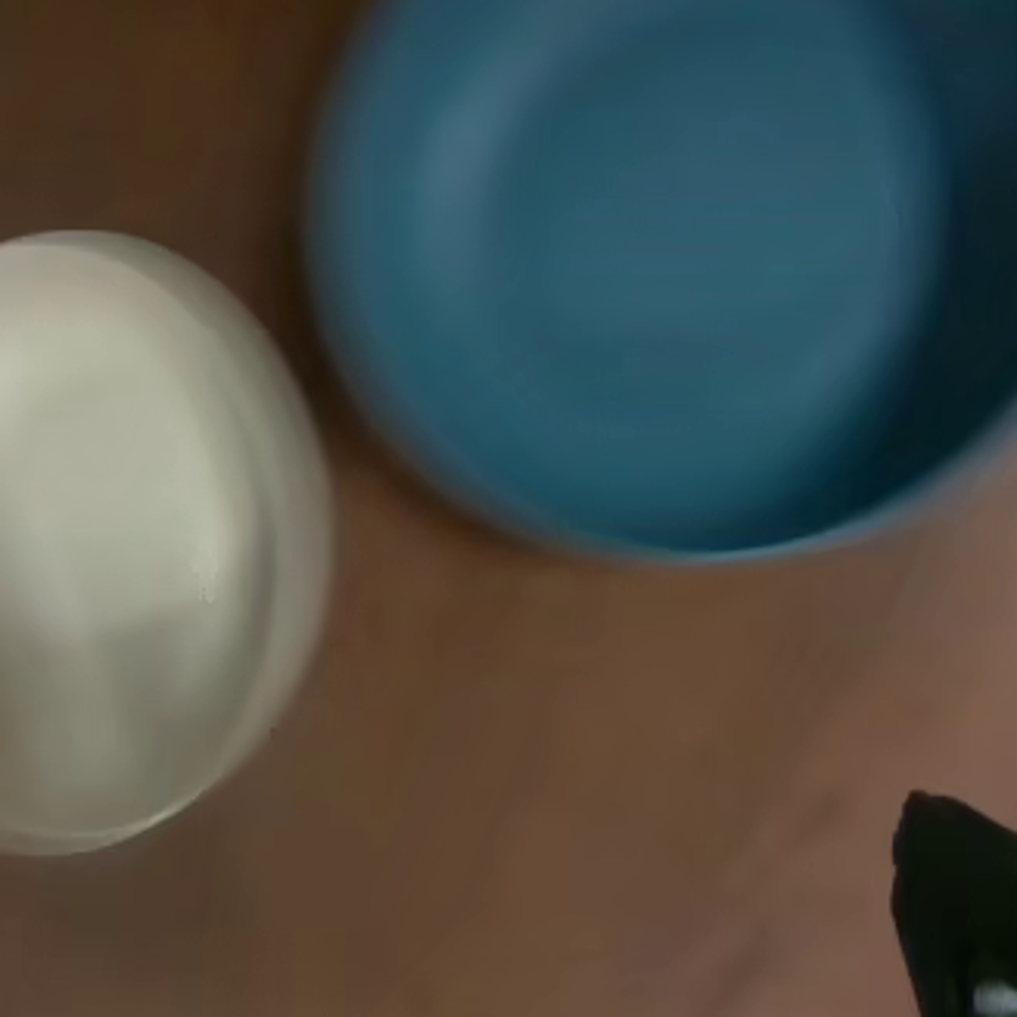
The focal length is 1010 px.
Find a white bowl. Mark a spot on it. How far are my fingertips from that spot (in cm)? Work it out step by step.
Where the fingertips would meet: pixel (358, 858), depth ≈ 9.5 cm
White bowl: pixel (69, 573), depth ≈ 38.3 cm
Ahead = object depth − fingertip depth = 38.3 − 9.5 = 28.8 cm
Right of the fingertips ≈ -11.0 cm
Down from the fingertips ≈ -0.2 cm
Total distance = √(ahead² + right² + down²) = √(28.8² + (-11.0)² + (-0.2)²) = 30.8 cm
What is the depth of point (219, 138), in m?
0.363
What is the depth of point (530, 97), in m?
0.318
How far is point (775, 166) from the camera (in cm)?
29.5
